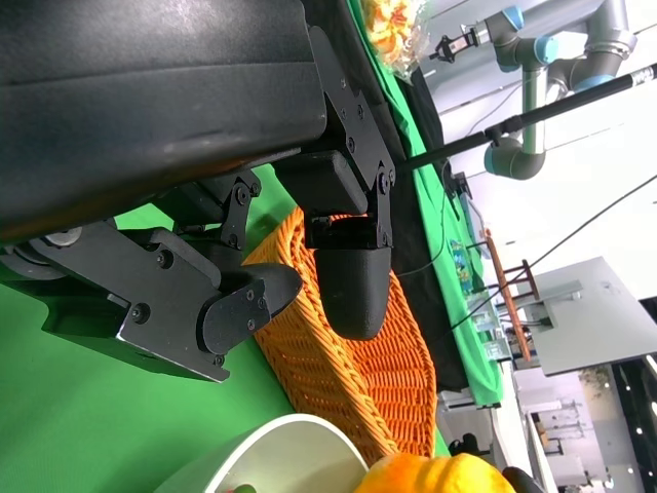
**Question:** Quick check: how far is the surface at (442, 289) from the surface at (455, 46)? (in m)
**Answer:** approximately 0.77 m

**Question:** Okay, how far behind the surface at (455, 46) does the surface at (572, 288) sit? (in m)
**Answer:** approximately 0.25 m

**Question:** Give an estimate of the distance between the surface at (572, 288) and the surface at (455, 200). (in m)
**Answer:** approximately 0.57 m

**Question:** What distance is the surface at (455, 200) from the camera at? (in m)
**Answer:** approximately 1.34 m

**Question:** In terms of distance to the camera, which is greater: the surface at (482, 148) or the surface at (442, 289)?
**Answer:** the surface at (482, 148)

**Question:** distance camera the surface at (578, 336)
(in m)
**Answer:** approximately 1.32 m

